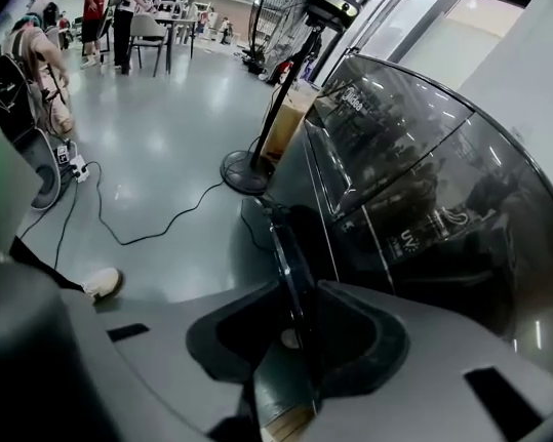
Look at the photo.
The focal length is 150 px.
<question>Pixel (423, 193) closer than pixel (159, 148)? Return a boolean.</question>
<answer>True</answer>
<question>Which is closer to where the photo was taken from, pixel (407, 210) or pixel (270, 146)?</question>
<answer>Pixel (407, 210).</answer>
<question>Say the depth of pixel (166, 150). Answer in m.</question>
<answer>0.925 m.</answer>
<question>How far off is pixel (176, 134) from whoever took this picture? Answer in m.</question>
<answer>1.019 m.</answer>
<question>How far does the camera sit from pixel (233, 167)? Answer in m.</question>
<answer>1.031 m.</answer>
